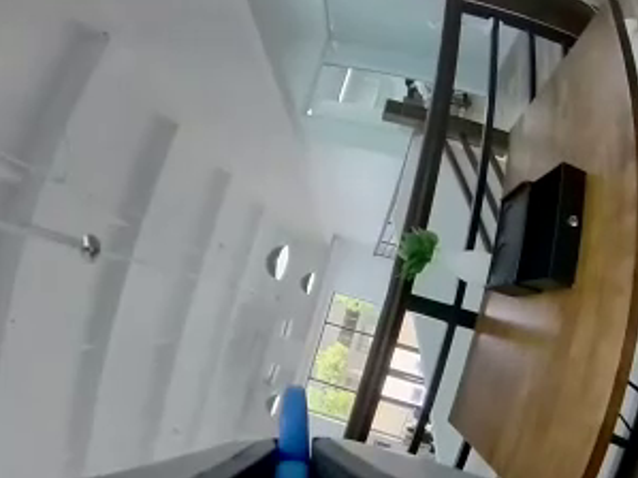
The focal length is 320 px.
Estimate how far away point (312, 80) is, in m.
3.90
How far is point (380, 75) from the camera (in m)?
3.98
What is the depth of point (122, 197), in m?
3.27
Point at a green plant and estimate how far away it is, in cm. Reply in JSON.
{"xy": [417, 250], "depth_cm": 91.6}
